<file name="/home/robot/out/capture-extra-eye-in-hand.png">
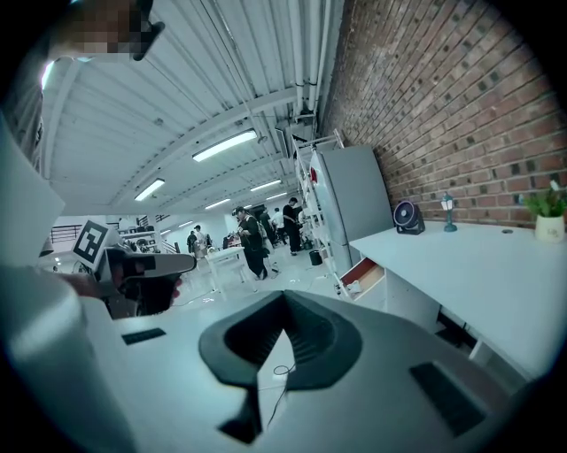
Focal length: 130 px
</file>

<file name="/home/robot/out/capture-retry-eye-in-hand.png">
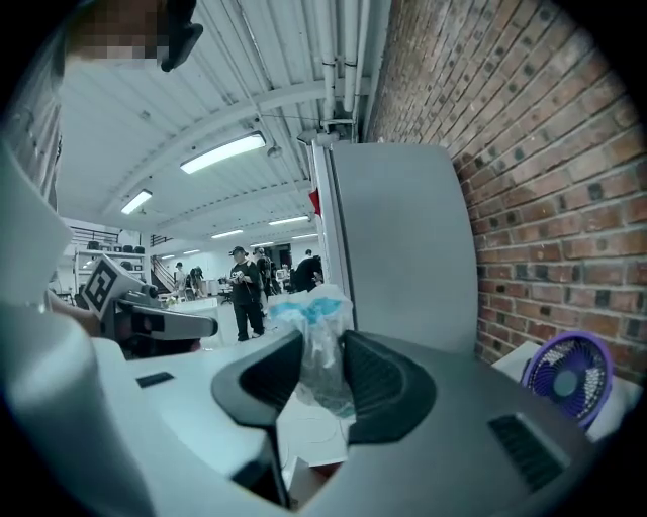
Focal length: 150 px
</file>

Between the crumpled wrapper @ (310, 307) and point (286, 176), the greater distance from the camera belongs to point (286, 176).
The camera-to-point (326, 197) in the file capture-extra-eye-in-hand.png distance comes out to 1.14 m.
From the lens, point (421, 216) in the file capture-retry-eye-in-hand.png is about 0.43 m away.
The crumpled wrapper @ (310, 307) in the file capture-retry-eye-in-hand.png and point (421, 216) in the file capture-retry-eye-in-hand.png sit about 0.49 m from each other.
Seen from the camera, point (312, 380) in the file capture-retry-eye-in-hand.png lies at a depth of 0.10 m.
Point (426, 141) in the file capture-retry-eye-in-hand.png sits 0.60 m from the camera.
